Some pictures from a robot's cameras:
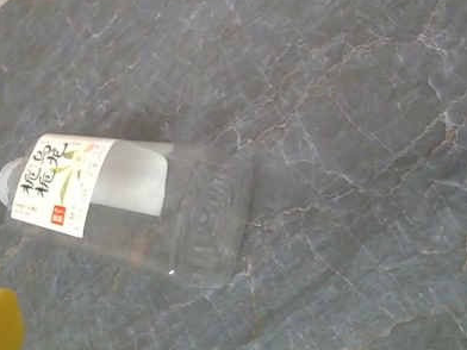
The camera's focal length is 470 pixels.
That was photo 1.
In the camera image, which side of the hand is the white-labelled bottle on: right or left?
left
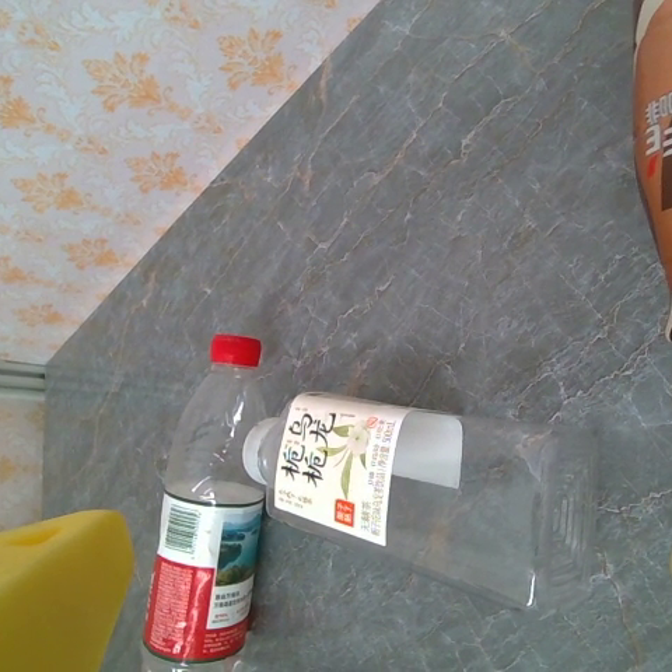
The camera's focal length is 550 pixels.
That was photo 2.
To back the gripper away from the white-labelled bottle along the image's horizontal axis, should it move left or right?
left
